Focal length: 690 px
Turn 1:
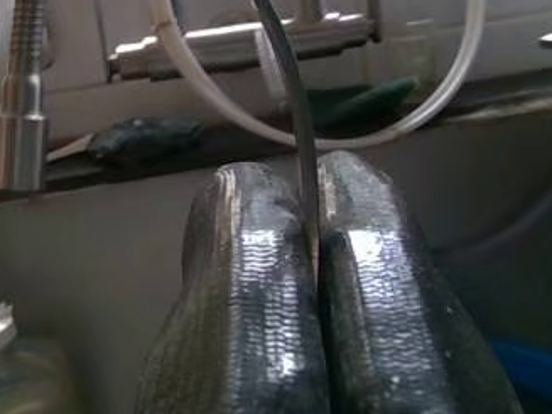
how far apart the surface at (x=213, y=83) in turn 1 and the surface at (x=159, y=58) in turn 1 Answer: Straight line: 4.1 centimeters.
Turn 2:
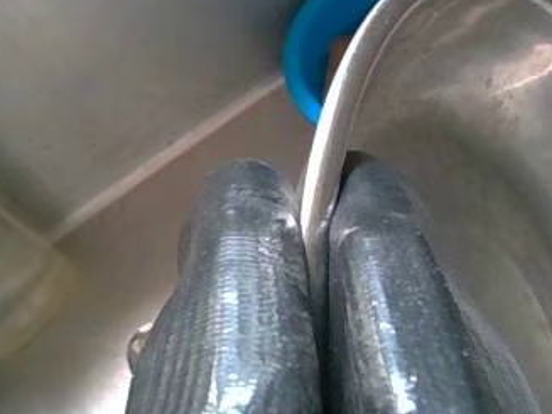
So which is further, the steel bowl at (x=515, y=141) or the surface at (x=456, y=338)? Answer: The steel bowl at (x=515, y=141) is the farther one.
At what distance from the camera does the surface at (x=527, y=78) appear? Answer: The camera is 17.2 centimeters from the surface at (x=527, y=78).
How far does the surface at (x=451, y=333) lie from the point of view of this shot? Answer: Around 6.3 centimeters.
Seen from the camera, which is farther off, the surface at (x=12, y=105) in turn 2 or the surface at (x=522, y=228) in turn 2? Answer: That would be the surface at (x=12, y=105) in turn 2.
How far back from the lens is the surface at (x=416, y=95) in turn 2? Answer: Close to 15.6 centimeters.
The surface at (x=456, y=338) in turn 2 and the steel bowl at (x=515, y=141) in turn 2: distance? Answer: Roughly 12.9 centimeters in a straight line.
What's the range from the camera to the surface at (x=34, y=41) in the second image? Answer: Approximately 37.0 centimeters.
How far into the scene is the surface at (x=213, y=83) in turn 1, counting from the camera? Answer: 42.8 centimeters.
